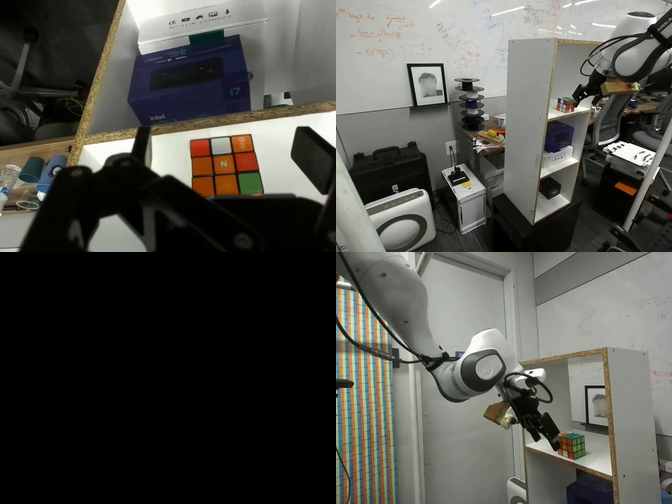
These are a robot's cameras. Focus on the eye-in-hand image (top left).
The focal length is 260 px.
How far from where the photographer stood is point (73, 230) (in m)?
0.079

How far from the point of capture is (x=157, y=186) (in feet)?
0.296

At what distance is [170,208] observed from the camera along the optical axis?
81mm

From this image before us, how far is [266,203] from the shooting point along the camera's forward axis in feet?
0.295

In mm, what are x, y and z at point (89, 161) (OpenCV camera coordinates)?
(-89, 40, 296)

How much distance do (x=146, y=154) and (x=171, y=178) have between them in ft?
0.120

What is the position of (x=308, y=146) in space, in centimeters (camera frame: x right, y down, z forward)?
(7.8, 1.1, 13.9)

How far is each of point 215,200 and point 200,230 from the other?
0.019 m

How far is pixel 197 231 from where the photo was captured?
7.3 cm

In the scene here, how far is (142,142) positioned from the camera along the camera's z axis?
5.27 inches

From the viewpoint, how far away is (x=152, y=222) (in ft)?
0.323

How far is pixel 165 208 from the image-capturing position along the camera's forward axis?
0.278 ft

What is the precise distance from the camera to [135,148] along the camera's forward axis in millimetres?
129

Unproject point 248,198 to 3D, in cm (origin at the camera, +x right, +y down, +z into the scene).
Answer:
(3.0, 2.7, 9.2)

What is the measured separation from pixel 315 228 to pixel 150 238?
0.192 ft

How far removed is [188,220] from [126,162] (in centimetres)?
4.6
